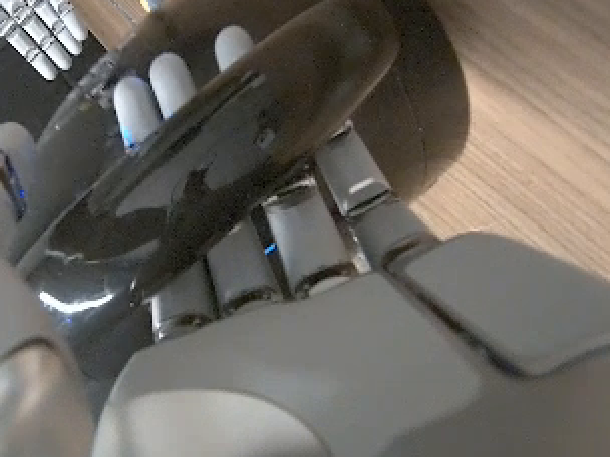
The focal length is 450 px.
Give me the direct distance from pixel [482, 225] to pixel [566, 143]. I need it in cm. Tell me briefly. Roughly 8.1 centimeters.
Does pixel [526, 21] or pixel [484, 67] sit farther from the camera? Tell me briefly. Pixel [484, 67] is farther.
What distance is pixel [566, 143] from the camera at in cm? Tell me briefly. Close to 19.1 centimeters.
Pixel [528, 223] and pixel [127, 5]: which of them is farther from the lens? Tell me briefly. Pixel [127, 5] sits farther back.
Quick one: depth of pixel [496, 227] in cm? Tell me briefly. Somewhere near 26.0 centimeters.
